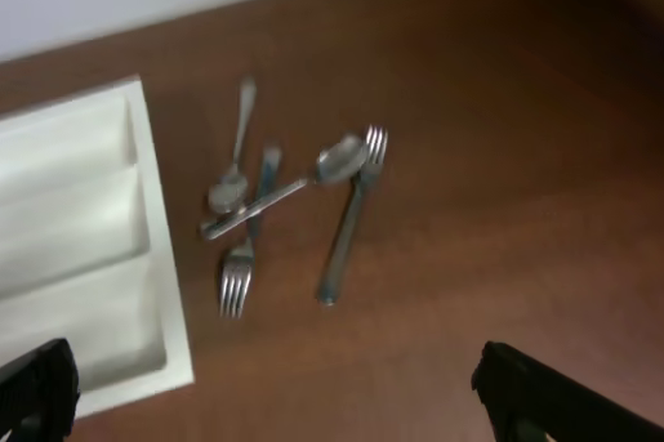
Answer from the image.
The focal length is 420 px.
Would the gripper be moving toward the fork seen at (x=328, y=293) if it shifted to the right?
yep
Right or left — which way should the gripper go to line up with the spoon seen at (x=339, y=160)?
right
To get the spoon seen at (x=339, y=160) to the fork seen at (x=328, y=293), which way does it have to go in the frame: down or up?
down
